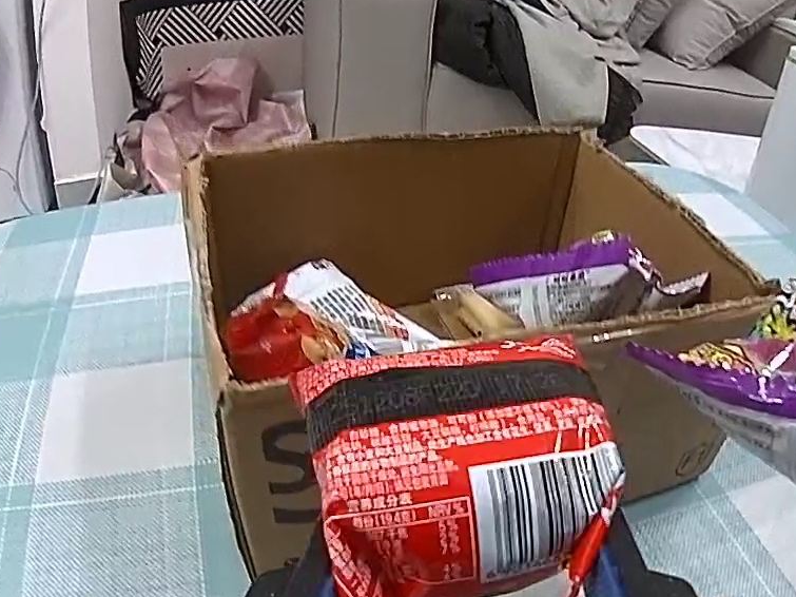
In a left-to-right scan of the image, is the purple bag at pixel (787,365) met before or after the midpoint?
after
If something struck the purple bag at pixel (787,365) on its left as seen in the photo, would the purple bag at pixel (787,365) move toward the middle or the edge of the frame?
the edge
